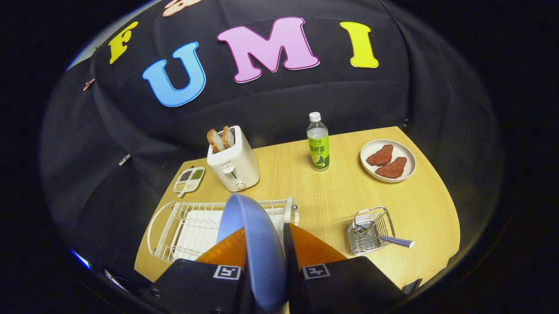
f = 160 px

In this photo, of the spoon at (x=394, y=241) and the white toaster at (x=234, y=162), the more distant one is the white toaster.
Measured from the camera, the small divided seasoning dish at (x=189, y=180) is 617 mm away.
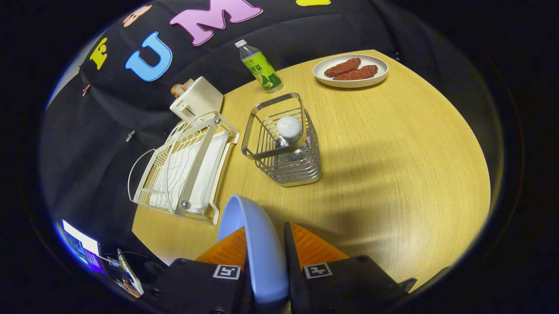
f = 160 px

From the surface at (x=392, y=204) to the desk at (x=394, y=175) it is 46 mm.
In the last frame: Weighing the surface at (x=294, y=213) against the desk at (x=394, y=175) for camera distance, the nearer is the desk at (x=394, y=175).
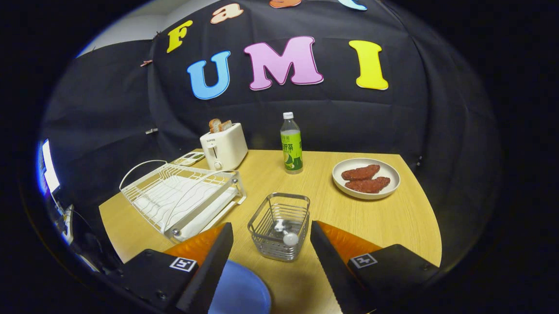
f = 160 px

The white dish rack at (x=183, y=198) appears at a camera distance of 407 mm.
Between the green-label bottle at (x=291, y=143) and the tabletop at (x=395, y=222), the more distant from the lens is the green-label bottle.
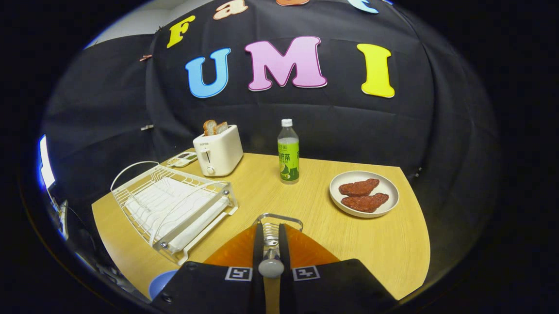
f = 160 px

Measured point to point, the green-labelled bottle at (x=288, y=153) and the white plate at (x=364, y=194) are 247 mm apart.
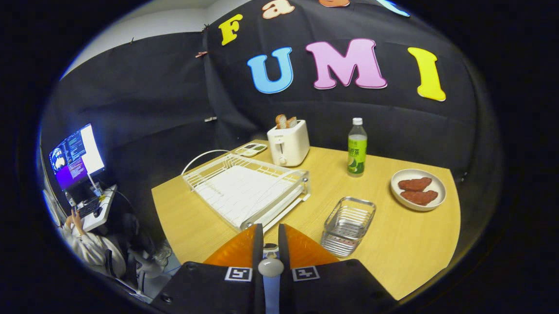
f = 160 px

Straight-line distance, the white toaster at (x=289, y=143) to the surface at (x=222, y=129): 791 mm.
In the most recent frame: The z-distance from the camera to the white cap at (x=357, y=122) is 422 mm.
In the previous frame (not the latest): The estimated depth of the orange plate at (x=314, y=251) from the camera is 86 mm.
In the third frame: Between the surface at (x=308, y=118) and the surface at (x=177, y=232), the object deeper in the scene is the surface at (x=308, y=118).
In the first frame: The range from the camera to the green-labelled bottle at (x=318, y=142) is 427 mm.
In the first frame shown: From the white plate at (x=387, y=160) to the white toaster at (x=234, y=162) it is 485 mm.
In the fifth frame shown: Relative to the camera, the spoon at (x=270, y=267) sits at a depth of 67 mm.
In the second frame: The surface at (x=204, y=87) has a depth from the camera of 492 mm.
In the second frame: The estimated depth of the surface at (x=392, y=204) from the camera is 156 mm.
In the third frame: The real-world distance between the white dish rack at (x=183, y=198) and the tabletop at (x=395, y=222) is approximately 563 mm.
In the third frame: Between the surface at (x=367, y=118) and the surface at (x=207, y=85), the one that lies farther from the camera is the surface at (x=207, y=85).
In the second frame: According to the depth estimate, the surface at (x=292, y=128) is 170 mm from the camera.
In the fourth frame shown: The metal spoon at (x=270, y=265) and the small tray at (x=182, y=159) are 808 mm apart.
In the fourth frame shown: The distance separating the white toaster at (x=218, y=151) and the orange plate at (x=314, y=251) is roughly 480 mm.
